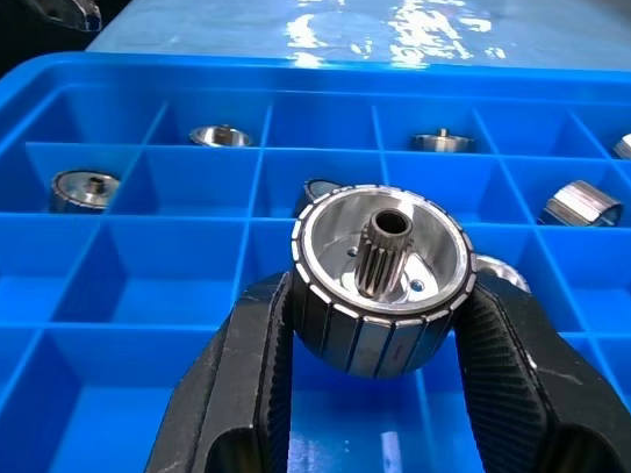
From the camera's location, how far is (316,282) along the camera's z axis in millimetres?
82

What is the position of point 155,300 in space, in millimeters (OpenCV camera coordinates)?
(-60, 24, 169)

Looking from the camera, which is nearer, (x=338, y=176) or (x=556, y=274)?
(x=556, y=274)

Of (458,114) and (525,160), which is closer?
(525,160)

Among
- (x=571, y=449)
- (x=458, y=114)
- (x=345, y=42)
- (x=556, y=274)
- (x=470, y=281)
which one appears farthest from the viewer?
(x=345, y=42)

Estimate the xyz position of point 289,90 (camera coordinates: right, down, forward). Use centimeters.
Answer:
(-1.2, -7.1, 22.2)

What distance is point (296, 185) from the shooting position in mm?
200

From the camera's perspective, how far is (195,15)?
45.5 centimetres

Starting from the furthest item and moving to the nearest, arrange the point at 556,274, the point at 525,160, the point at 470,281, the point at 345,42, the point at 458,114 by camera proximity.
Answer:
the point at 345,42
the point at 458,114
the point at 525,160
the point at 556,274
the point at 470,281

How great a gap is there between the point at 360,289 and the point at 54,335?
9.6cm

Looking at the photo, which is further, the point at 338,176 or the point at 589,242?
the point at 338,176

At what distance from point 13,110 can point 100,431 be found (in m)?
0.143

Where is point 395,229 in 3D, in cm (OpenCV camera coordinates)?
(1.5, -0.1, 8.6)

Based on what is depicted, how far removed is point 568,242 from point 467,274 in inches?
4.11

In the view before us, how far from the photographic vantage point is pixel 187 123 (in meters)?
0.230

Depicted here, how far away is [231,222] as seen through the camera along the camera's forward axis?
0.535 ft

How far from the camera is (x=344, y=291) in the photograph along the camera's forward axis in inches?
3.16

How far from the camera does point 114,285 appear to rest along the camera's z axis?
6.56 inches

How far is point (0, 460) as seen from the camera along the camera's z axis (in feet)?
0.356

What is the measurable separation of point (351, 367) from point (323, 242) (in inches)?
0.99

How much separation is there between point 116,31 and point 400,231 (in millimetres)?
426

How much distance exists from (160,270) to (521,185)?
0.506 ft

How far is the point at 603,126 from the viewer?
22.9cm
